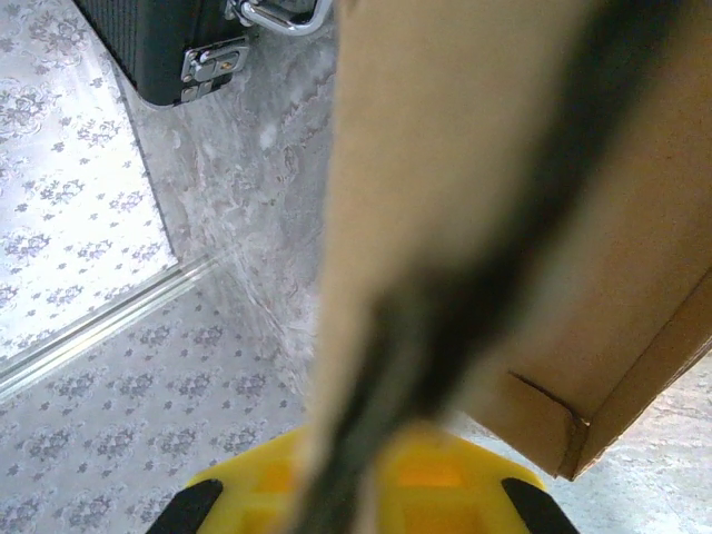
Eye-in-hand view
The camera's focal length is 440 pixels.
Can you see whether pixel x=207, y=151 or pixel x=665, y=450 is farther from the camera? pixel x=207, y=151
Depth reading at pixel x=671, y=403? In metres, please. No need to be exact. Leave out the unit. 0.19
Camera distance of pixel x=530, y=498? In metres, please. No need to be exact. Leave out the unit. 0.06
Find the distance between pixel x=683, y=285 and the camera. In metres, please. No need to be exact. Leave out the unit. 0.15
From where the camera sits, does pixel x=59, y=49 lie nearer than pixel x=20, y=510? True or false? True
